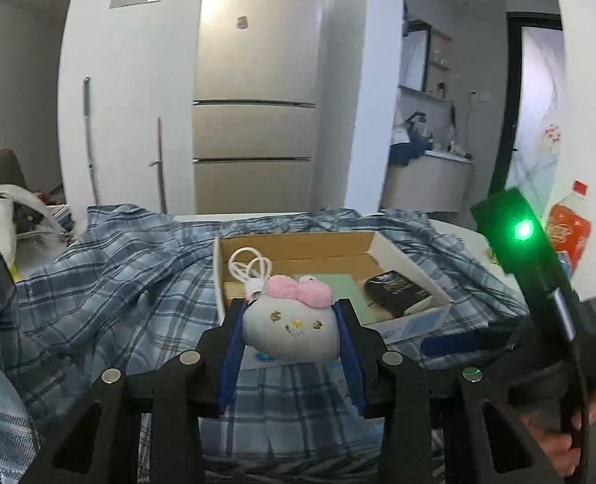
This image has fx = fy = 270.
### distance camera the point at (298, 95)
Round it. Say it as you would aloud.
One hundred five centimetres

### Please determine whether the point at (79, 112) is closer to the camera than the plush toy at (291, 329).
Nope

### How far into the scene is the point at (382, 402), counting from the camera? Round it. Say it as you would aloud.
Six centimetres

### What's the distance between the point at (79, 112) and the plush toy at (291, 329)? Round it. Say it as you would aloud.
One hundred eighty centimetres

